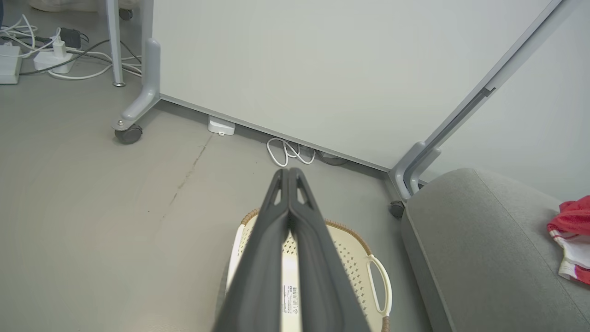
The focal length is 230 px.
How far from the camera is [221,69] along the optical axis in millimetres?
676

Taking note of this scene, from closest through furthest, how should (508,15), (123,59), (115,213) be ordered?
(115,213)
(508,15)
(123,59)

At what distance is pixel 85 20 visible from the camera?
1.056 metres

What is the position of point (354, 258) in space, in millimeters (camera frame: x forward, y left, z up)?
(504, -133, -224)

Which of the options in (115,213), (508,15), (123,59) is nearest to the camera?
(115,213)

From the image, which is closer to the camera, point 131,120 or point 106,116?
point 131,120

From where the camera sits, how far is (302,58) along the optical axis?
0.650 metres

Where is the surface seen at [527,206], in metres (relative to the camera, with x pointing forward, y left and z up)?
(0.474, -0.515, -0.106)

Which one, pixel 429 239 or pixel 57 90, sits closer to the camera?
pixel 429 239

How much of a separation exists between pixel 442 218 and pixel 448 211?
0.025m

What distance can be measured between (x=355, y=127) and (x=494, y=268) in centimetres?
53.3

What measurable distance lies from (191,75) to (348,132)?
21.93 inches

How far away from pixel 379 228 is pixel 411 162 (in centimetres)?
31.2

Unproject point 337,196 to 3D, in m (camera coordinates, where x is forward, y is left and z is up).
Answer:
(0.813, -0.153, -0.134)

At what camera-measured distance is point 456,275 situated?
1.590 ft

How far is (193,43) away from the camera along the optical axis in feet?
2.063

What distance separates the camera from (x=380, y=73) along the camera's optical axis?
67.5cm

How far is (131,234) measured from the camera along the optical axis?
471mm

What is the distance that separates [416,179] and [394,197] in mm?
125

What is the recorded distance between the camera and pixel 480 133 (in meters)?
0.804

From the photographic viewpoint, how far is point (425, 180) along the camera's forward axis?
97.3 centimetres

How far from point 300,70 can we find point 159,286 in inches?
25.10

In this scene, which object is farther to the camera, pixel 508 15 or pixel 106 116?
pixel 106 116
